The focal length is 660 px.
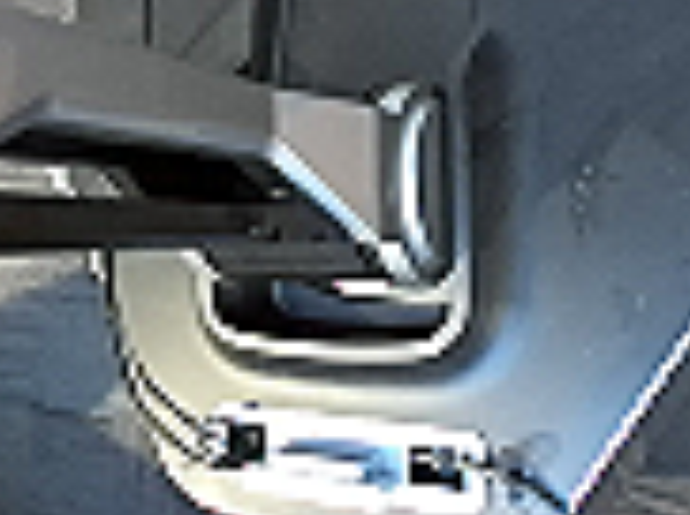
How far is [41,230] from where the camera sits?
0.231 meters

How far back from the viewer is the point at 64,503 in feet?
3.536

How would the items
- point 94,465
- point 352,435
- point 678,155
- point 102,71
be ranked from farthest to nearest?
point 94,465, point 352,435, point 678,155, point 102,71

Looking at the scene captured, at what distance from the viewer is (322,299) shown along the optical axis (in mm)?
537

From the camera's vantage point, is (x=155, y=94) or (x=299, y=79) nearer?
(x=155, y=94)

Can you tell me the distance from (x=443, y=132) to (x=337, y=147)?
99 millimetres

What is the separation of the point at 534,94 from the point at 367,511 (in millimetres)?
304

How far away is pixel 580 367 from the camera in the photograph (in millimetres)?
395

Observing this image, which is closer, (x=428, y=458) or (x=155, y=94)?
(x=155, y=94)

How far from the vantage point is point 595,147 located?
403 mm

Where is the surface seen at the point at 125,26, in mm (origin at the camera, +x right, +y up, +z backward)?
(-201, 213, -626)

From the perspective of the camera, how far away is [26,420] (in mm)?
1115

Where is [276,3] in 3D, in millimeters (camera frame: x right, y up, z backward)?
(-57, 217, -569)

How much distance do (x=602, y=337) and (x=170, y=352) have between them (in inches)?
13.70

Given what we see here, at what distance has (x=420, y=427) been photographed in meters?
0.443

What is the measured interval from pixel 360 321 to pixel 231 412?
4.83 inches

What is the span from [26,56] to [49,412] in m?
0.998

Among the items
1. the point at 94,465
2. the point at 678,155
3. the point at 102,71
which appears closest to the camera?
the point at 102,71

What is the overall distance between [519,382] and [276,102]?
233mm

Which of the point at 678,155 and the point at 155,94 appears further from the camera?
the point at 678,155

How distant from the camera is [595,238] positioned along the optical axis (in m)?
0.398

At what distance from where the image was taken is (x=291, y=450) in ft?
1.620

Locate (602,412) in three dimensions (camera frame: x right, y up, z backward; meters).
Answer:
(0.155, -0.094, -0.386)
